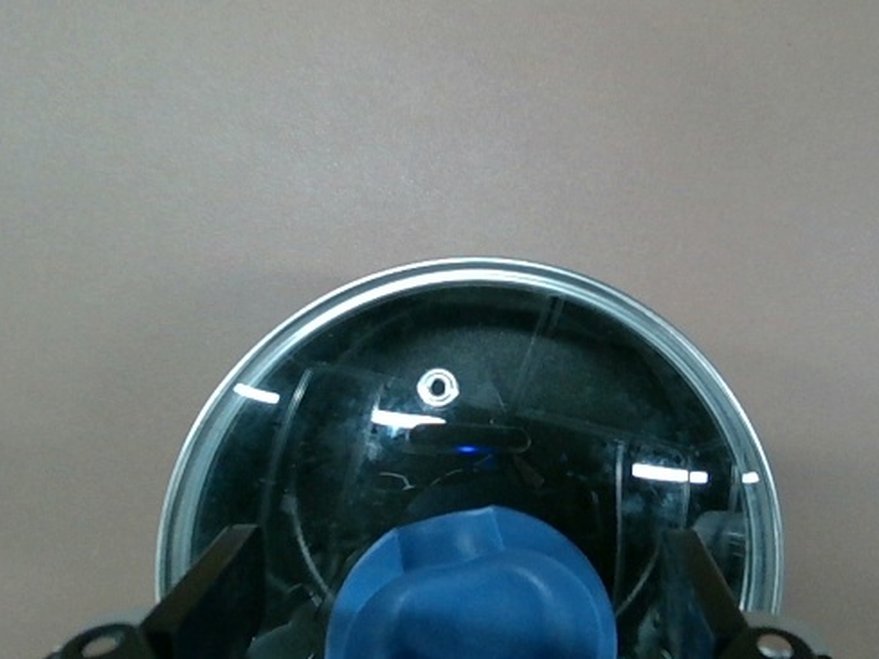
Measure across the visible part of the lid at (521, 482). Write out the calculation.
Real size ~ 16.8 cm
Endpoints: (172, 482), (771, 482)
Apparent size = 771 - 172 = 599 px
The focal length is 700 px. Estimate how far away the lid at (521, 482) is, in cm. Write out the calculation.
Distance = focal length * real size / apparent size = 700 * 16.8 / 599 = 19.6 cm
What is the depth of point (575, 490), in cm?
19.8
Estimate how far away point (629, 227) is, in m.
0.285
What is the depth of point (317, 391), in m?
0.198
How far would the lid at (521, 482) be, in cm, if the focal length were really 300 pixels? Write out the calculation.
Distance = focal length * real size / apparent size = 300 * 16.8 / 599 = 8.4 cm
